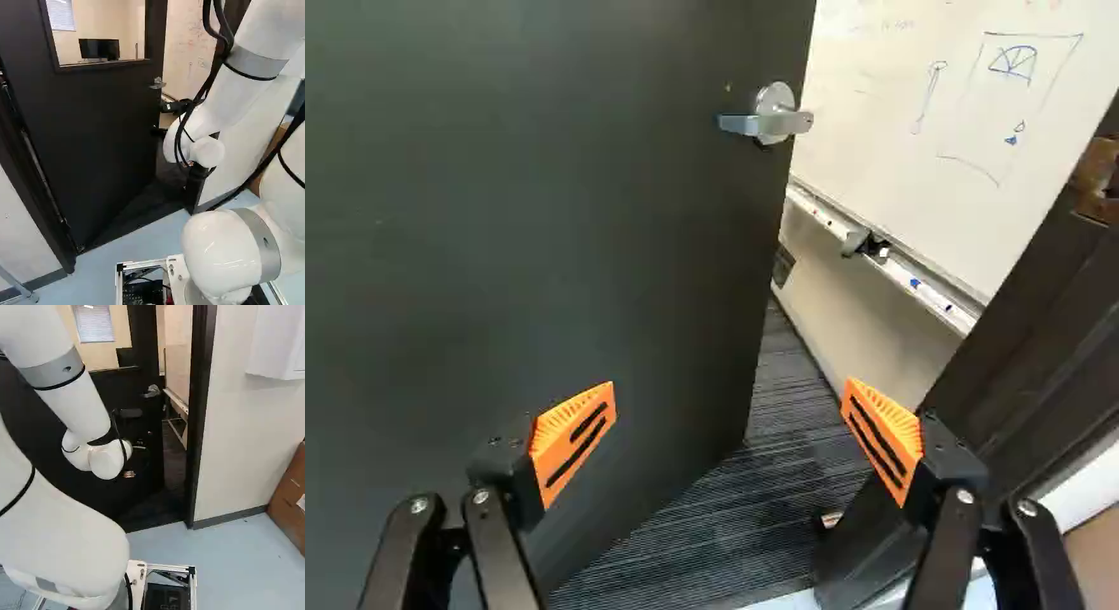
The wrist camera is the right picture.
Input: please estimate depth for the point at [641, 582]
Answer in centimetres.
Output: 76.3 centimetres
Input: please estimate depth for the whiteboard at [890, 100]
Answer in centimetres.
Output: 79.2 centimetres
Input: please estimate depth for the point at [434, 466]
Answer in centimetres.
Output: 40.6 centimetres
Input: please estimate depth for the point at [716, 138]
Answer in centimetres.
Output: 43.7 centimetres
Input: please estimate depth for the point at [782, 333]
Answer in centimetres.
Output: 162.2 centimetres
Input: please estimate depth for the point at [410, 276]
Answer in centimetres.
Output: 30.1 centimetres
